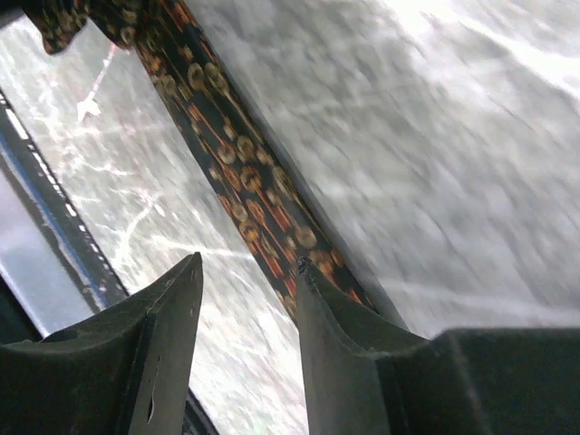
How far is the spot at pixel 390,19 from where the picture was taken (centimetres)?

Looks like 11.9cm.

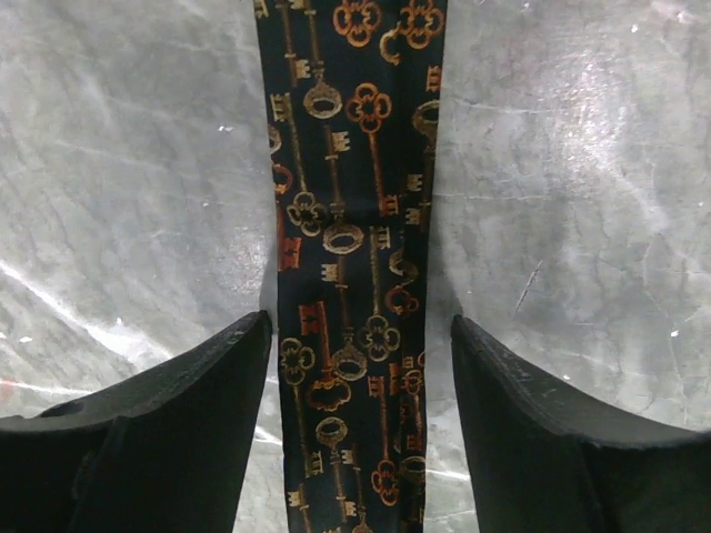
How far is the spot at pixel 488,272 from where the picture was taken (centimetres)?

Looks like 14.1cm.

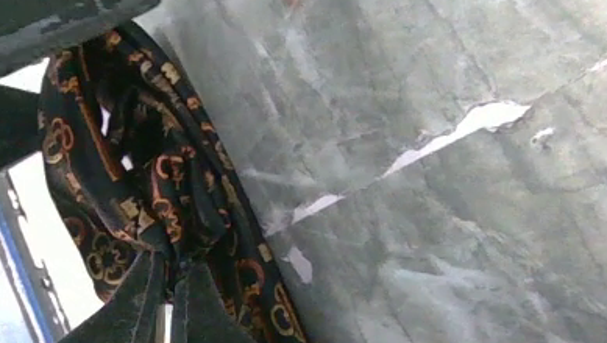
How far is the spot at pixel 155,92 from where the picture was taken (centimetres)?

Looks like 14.5cm.

